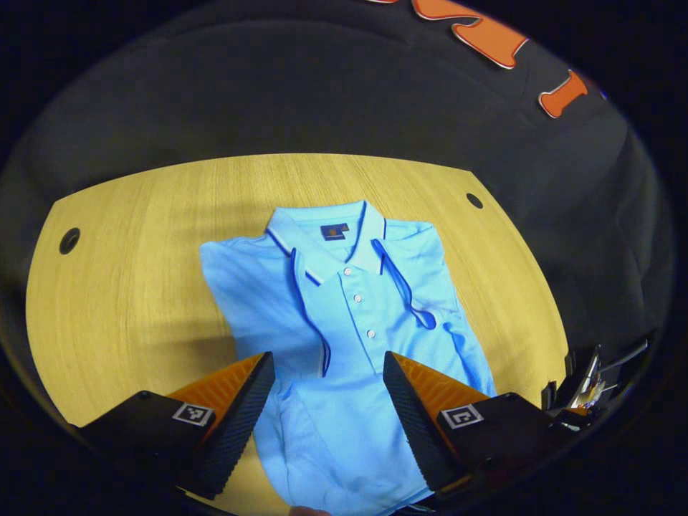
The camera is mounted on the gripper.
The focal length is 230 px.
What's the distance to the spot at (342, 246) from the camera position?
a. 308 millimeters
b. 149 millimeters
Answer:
a.
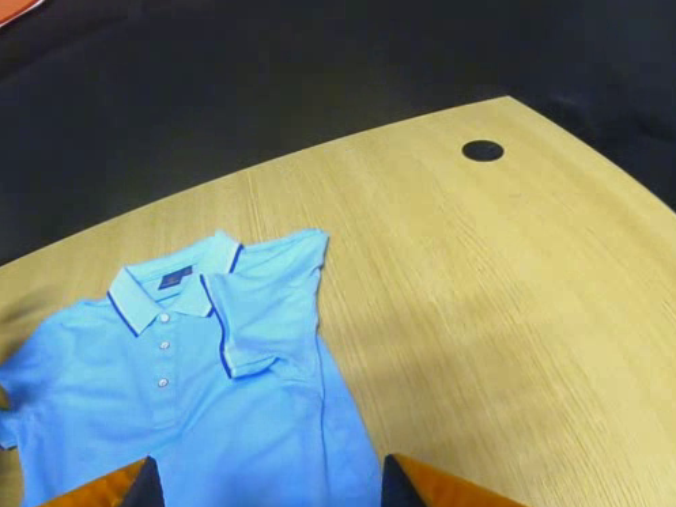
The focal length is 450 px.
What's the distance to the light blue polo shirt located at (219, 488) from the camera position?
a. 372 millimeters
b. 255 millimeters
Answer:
b.
